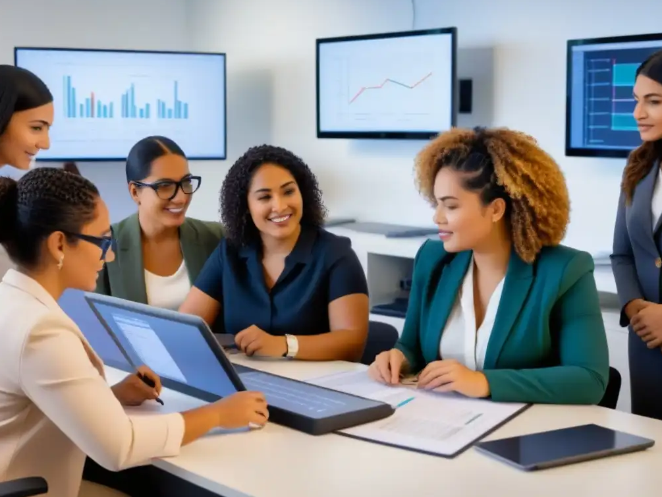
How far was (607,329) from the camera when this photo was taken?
3.29 meters

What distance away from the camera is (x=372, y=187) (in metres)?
4.73

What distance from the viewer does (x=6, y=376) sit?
1530mm

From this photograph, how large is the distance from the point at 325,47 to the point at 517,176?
2789mm

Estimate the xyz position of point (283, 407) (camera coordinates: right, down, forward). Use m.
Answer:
(-0.10, 0.33, 1.80)

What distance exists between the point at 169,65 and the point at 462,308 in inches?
133

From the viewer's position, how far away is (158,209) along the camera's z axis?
258 centimetres

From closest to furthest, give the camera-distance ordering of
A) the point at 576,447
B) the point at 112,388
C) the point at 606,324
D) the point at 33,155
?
the point at 576,447 → the point at 112,388 → the point at 33,155 → the point at 606,324

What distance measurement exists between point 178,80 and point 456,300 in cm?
334

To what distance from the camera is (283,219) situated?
2455 mm

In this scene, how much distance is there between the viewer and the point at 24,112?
7.80 feet

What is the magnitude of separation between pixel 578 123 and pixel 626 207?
121cm

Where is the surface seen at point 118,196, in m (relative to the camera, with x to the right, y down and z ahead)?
(-1.31, -0.32, 5.36)

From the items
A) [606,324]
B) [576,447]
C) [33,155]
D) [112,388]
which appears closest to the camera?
[576,447]

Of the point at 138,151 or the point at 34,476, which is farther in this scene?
the point at 138,151

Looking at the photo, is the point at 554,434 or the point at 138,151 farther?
the point at 138,151

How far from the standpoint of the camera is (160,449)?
61.8 inches

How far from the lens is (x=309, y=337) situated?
2.30 meters

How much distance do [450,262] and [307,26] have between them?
3.09 meters

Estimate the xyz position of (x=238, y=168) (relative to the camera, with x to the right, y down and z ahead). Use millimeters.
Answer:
(-277, -239, 2591)

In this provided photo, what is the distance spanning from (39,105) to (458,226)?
3.99ft

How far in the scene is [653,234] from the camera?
251 cm
